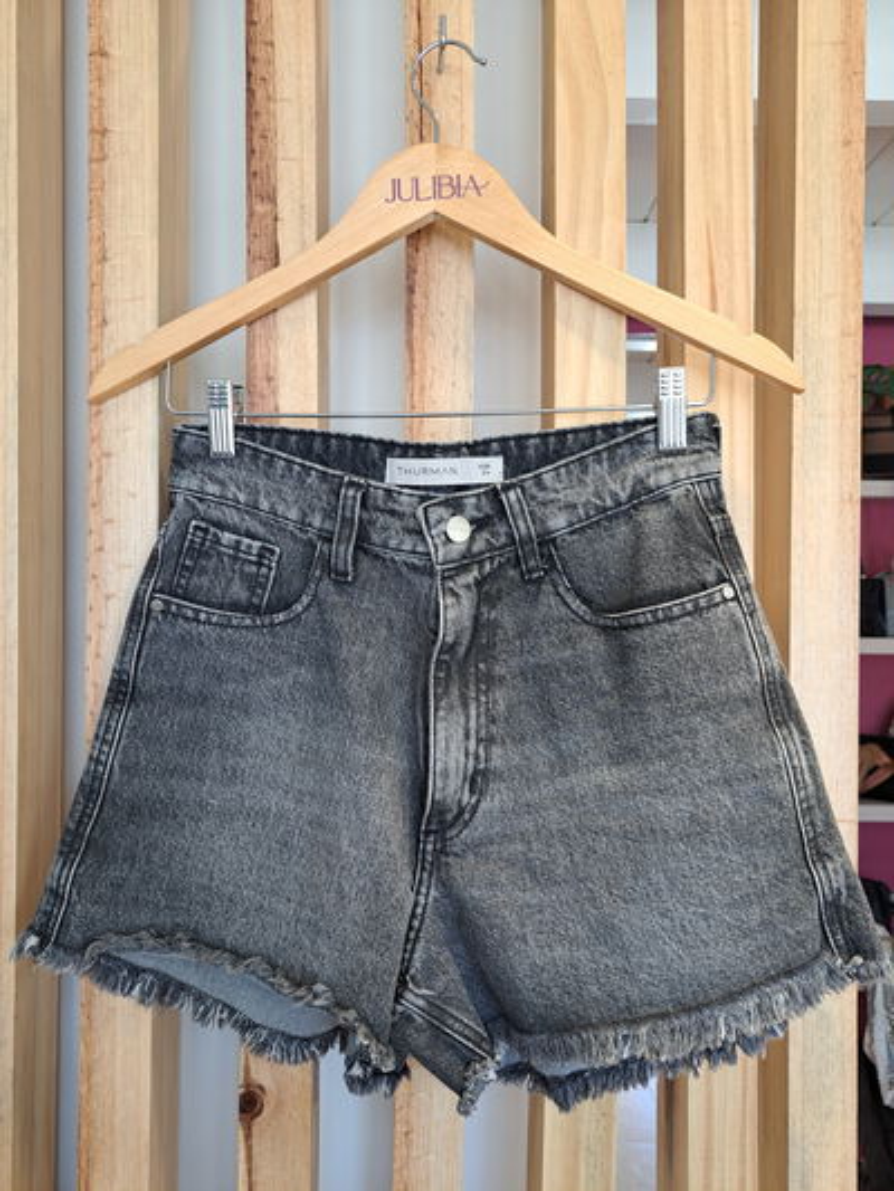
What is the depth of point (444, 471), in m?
0.511
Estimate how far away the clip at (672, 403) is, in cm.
49.3
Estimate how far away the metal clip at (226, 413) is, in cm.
51.7
